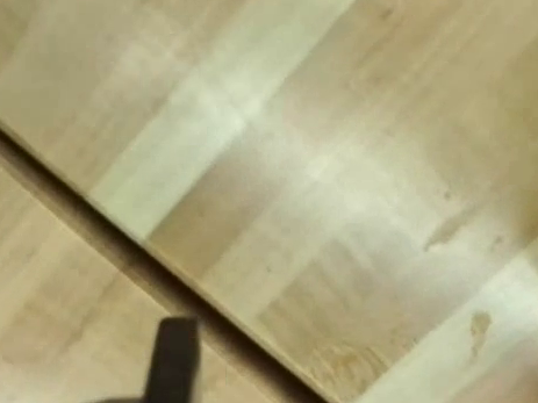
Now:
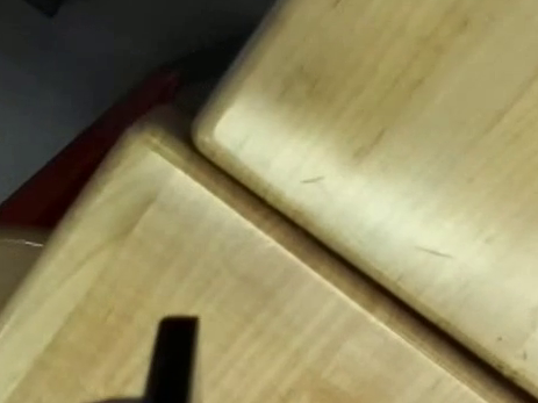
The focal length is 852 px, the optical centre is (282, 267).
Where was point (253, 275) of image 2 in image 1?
out of view
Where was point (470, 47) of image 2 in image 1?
out of view
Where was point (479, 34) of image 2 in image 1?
out of view
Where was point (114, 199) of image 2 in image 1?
out of view
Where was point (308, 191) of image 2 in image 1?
out of view
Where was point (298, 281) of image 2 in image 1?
out of view
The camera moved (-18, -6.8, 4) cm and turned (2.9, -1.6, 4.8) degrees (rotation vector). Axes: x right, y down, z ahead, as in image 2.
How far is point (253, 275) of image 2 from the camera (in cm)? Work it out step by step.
Same point in image 1: out of view, so can't triangulate
Estimated depth ≈ 27.8 cm
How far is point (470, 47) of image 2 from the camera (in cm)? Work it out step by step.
Same point in image 1: out of view, so can't triangulate
Estimated depth ≈ 24.7 cm
